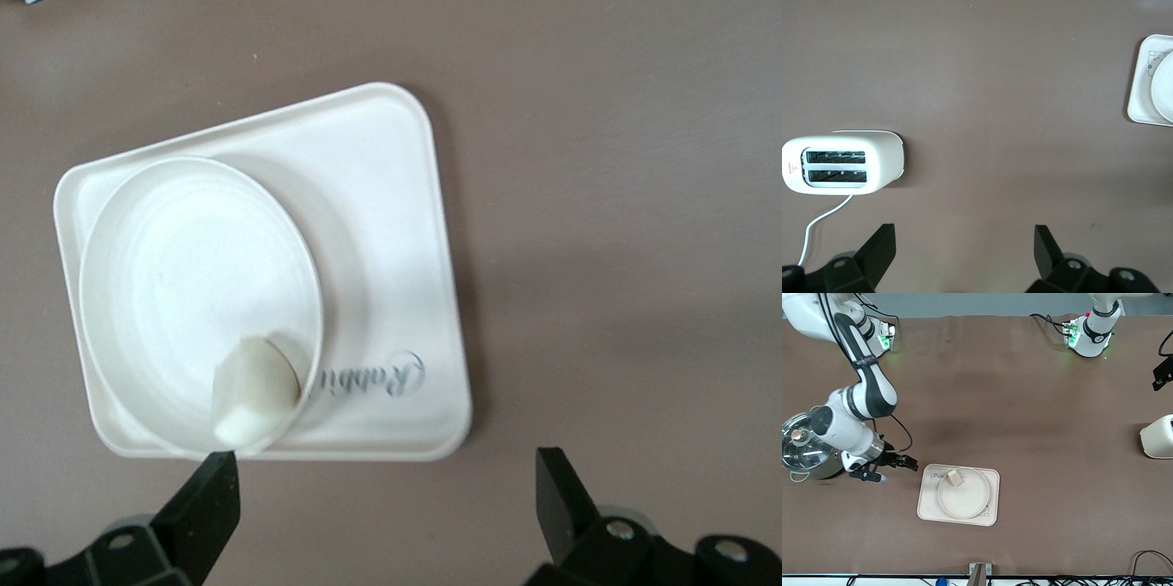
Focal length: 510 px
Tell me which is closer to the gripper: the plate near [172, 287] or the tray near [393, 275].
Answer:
the tray
